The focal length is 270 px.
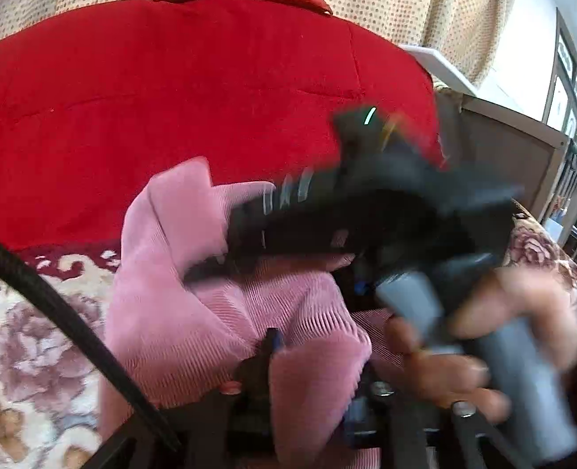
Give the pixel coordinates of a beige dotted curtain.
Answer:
(393, 1)

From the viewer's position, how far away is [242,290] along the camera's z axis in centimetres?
13.9

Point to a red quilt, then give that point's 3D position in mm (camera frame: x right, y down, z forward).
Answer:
(149,108), at (-245, -228, 400)

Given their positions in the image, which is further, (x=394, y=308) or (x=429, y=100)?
(x=429, y=100)

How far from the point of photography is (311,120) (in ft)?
1.645

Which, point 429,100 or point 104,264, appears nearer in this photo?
point 104,264

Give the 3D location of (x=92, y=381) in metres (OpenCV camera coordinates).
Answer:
(-0.173, 0.119, 0.164)

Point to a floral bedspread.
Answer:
(8,361)

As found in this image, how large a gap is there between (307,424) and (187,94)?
1.677ft

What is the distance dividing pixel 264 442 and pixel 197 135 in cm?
45.8

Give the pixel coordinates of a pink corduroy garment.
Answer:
(198, 308)

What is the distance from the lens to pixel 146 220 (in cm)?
13.1

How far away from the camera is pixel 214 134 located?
0.439 metres

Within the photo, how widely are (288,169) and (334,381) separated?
435mm

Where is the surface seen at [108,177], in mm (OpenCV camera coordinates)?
(-295, -103, 371)

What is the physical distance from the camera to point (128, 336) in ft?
0.312

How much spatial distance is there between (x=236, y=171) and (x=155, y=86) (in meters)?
0.234

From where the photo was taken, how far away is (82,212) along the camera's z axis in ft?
1.142

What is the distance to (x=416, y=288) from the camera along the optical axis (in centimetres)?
11.7

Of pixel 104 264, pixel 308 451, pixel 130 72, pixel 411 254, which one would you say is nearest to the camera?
pixel 308 451

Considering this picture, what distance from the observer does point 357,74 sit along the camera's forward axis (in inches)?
21.70
